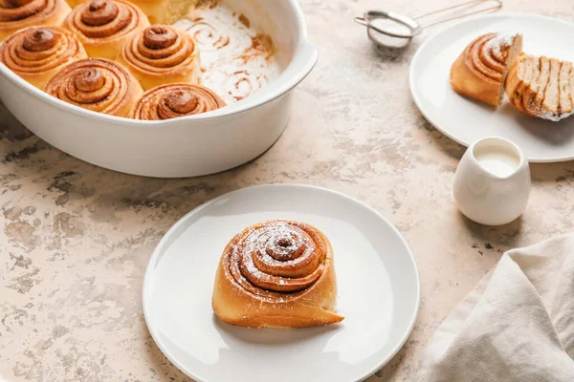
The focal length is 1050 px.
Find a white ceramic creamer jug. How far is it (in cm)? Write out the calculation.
Location: (492, 181)
Opposite edges: (487, 224), (496, 137)
Size in pixels = √((496 − 487)² + (224 − 137)²) = 87 px
Real size ≈ 6.9 cm
Depth = focal length × real size / size in pixels = 1050 × 6.9 / 87 = 83.3 cm
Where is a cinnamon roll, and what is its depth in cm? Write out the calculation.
Location: (276, 277)
Opposite edges: (214, 286), (334, 270)
Size in pixels = √((334 − 214)² + (286 − 270)²) = 121 px
Real size ≈ 8.6 cm
Depth = focal length × real size / size in pixels = 1050 × 8.6 / 121 = 74.6 cm
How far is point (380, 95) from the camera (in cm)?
97.6
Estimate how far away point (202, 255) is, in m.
0.809
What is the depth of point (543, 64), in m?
0.927
